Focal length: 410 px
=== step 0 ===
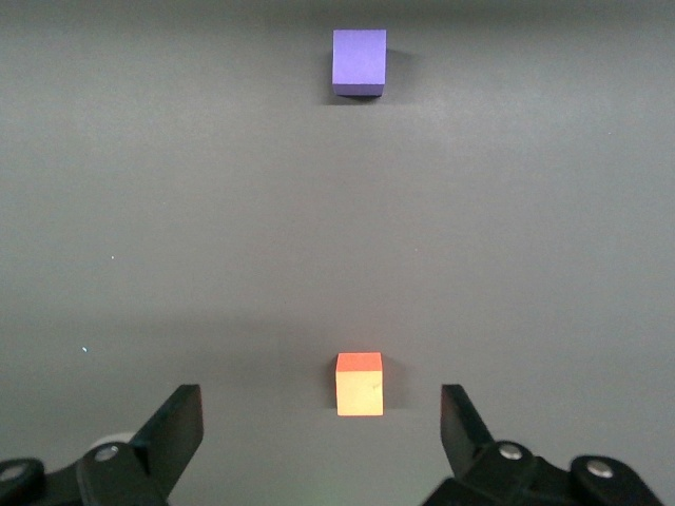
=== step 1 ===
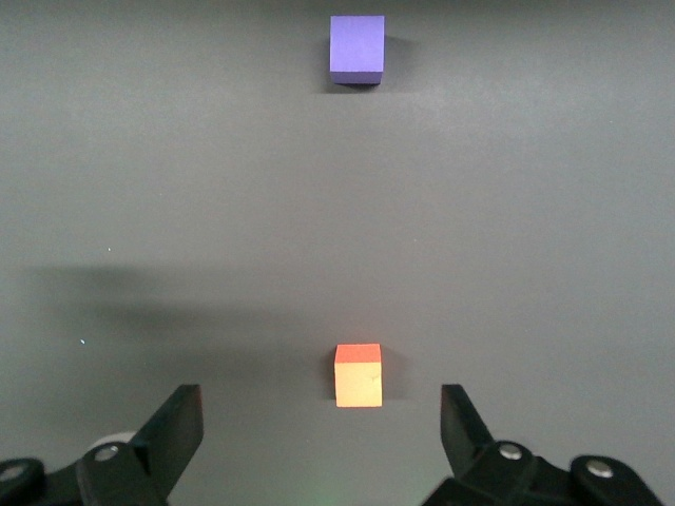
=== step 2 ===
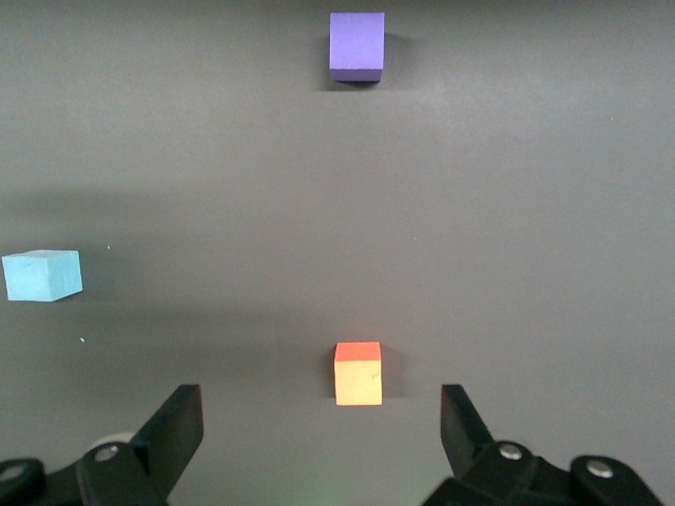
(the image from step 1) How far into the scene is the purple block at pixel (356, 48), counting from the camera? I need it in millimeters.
456
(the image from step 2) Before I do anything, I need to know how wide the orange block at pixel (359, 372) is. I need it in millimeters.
61
